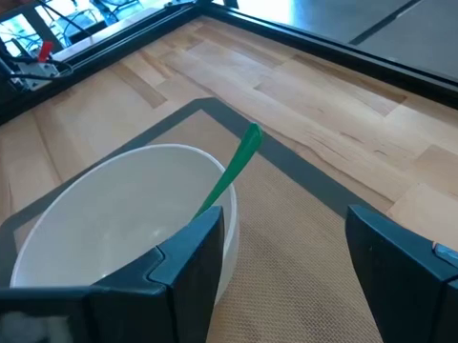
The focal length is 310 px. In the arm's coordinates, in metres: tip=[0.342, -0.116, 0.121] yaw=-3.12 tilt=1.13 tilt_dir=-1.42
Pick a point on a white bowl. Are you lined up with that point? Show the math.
White bowl: at (102, 219)
Spot straight below the gripper: (330, 327)
Error right in the picture ≈ -0.161 m
Error up in the picture ≈ 0.076 m
Picture right, in the arm's axes = (cos(yaw), sin(yaw)) = (cos(-3.12), sin(-3.12)) = (-1.000, -0.022)
Picture up, in the arm's axes = (-sin(yaw), cos(yaw)) = (0.022, -1.000)
Move = error right × picture right + error up × picture up = -0.161 × (-1.000, -0.022) + 0.076 × (0.022, -1.000) = (0.163, -0.072) m
Goal = tip + move = (0.342, -0.116) + (0.163, -0.072) = (0.505, -0.188) m
Distance to move = √(0.163² + (-0.072)²) = 0.178 m
Lined up (within 0.02 m)? 0.178 ≥ 0.02, so no
